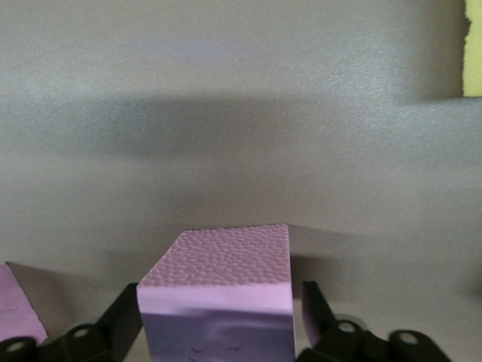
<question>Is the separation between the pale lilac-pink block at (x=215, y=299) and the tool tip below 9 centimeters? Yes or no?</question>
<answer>Yes.</answer>
